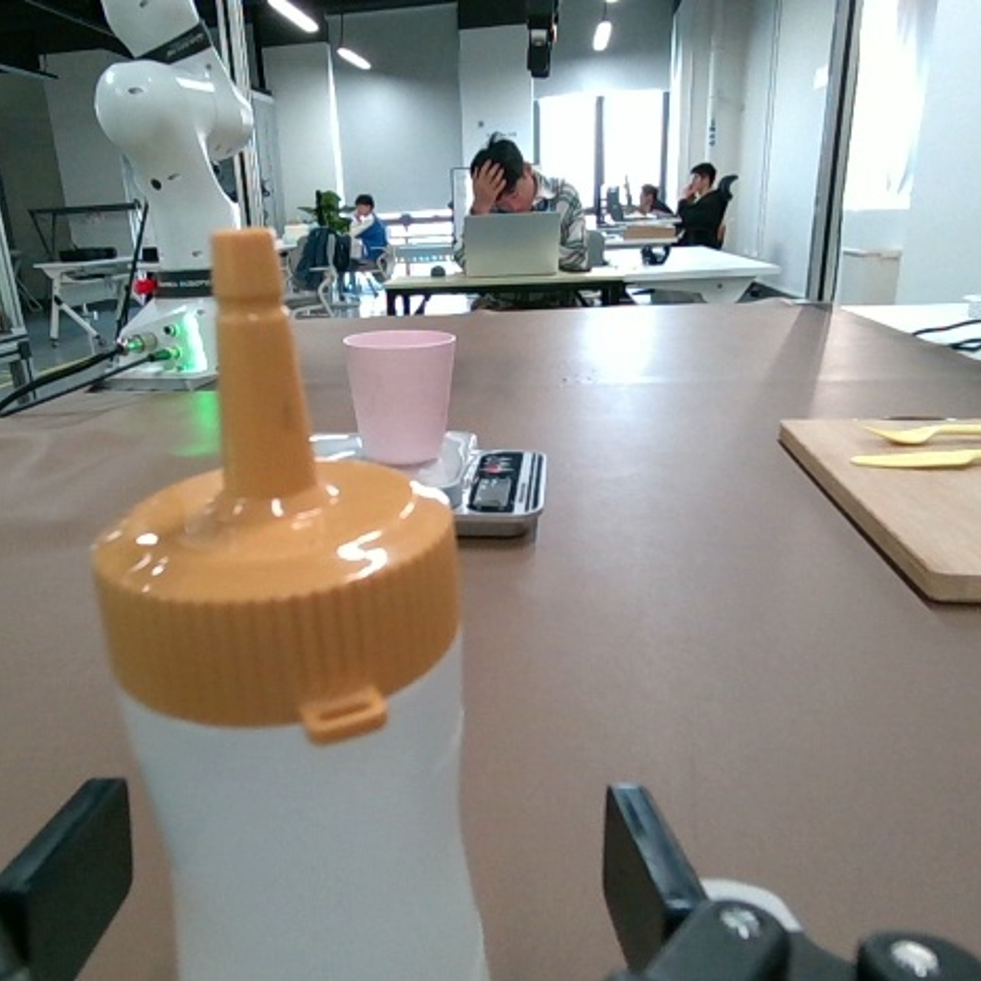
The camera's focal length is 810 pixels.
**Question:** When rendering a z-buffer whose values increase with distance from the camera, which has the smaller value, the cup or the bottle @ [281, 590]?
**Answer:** The bottle.

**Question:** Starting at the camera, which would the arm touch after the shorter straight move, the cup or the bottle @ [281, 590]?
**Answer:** The bottle.

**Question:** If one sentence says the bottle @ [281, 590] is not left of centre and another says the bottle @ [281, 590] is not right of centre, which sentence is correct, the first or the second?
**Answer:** The second.

